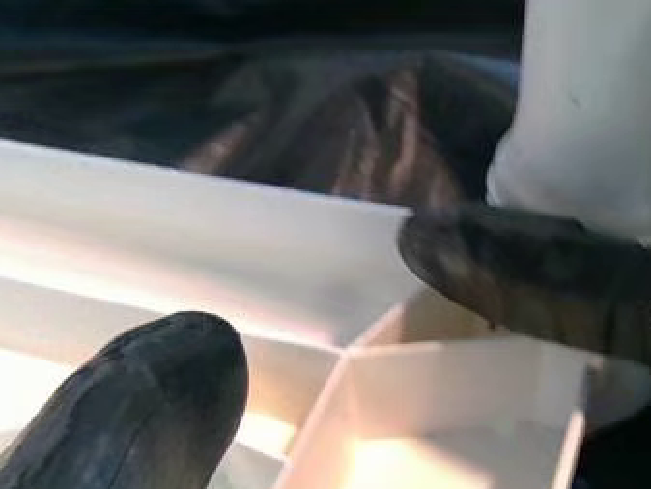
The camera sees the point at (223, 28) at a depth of 334mm.
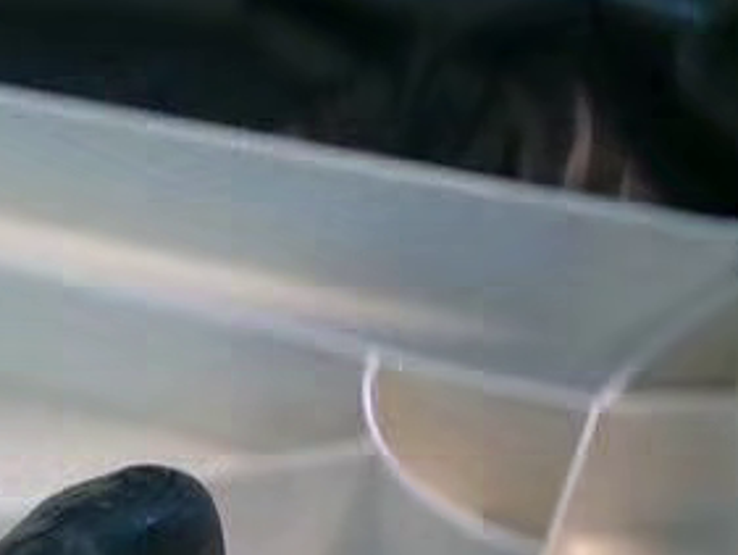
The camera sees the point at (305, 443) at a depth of 177mm.
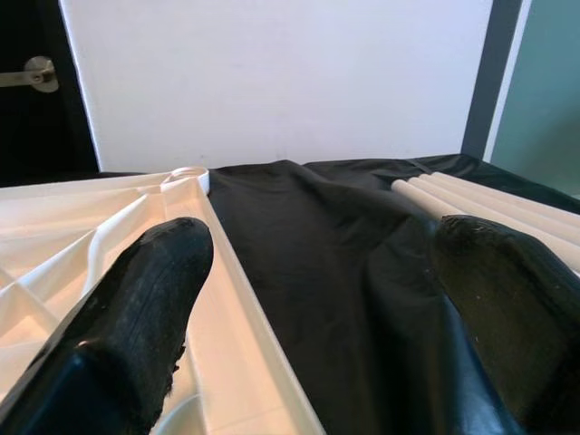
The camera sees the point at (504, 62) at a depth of 765mm.
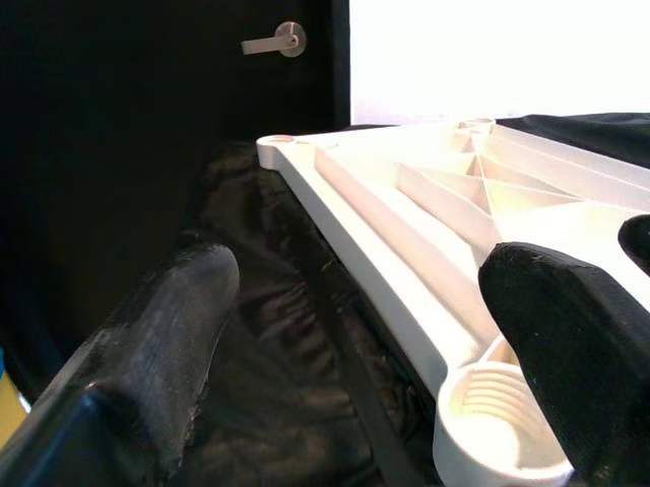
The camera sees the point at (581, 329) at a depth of 68mm.
